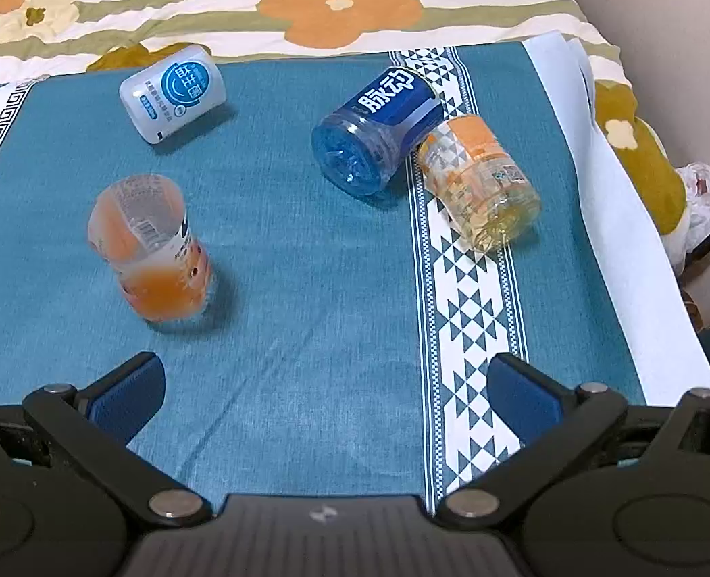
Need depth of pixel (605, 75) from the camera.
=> Roughly 0.624 m from the viewpoint.
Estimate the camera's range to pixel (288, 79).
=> It's about 0.434 m away.
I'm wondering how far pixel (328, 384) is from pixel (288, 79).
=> It comes to 0.286 m.
